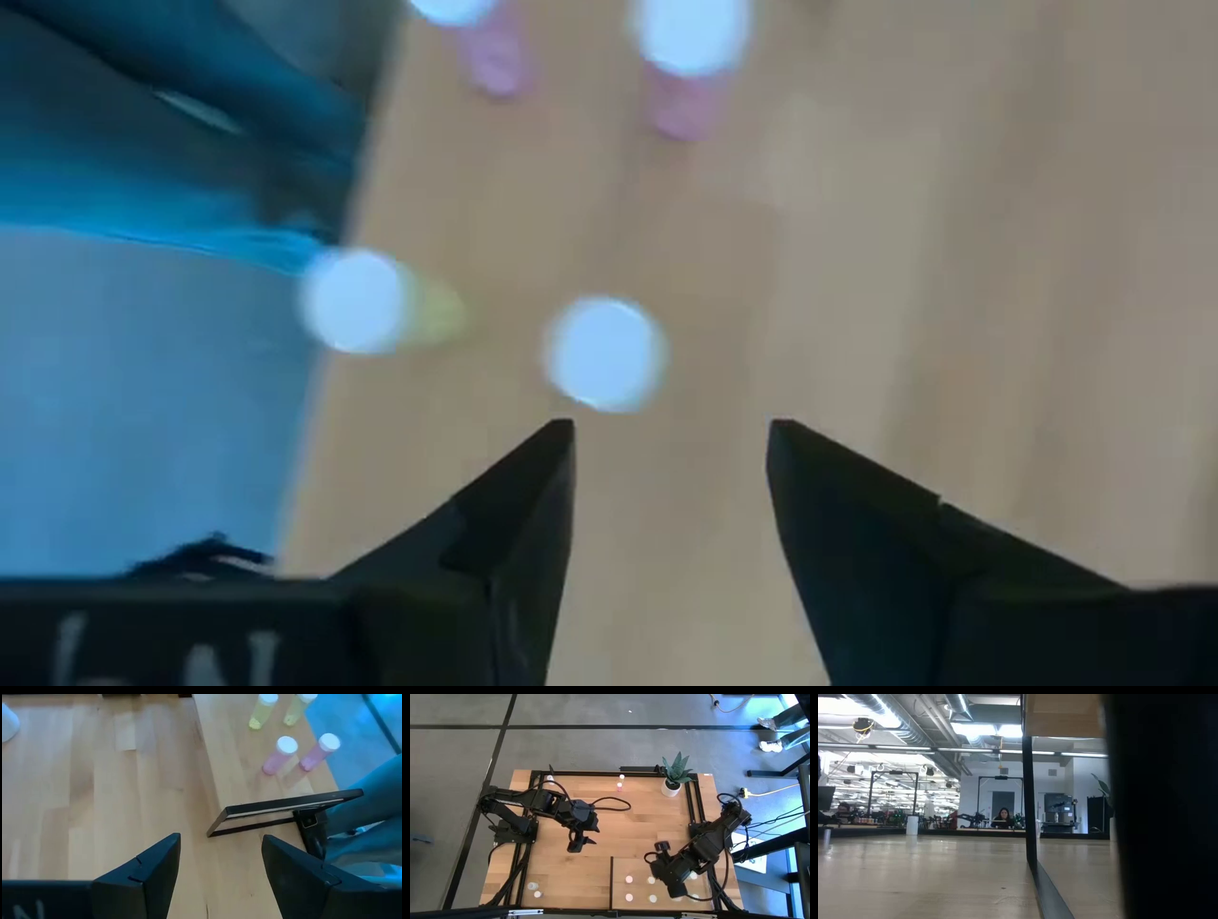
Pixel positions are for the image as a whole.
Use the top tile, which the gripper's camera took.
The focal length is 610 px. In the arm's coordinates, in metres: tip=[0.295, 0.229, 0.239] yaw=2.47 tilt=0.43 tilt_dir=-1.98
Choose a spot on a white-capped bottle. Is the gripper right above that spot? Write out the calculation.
White-capped bottle: at (606, 353)
Where the gripper would land: (673, 407)
Gap right in the picture ≈ -0.015 m
Gap up in the picture ≈ 0.016 m
Picture right, in the arm's axes = (cos(yaw), sin(yaw)) = (cos(2.47), sin(2.47)) = (-0.783, 0.622)
Picture up, in the arm's axes = (-sin(yaw), cos(yaw)) = (-0.622, -0.783)
Move = gap right · picture right + gap up · picture up = -0.015 · (-0.783, 0.622) + 0.016 · (-0.622, -0.783) = (0.002, -0.022) m
Goal = tip + move = (0.295, 0.229) + (0.002, -0.022) = (0.297, 0.207) m
Distance to move = √(0.002² + (-0.022)²) = 0.022 m
Lined up (within 0.02 m)? 0.022 ≥ 0.02, so no
